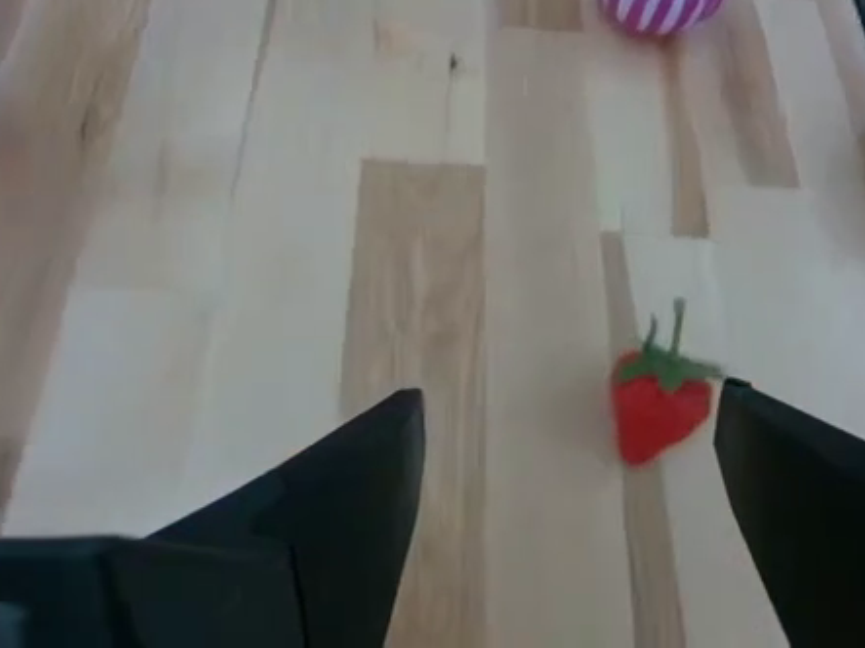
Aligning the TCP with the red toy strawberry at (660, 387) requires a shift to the right.
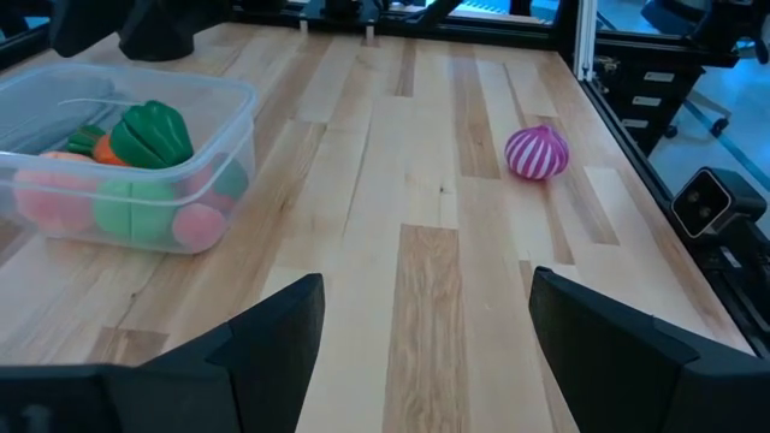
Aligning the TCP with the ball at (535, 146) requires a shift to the right.
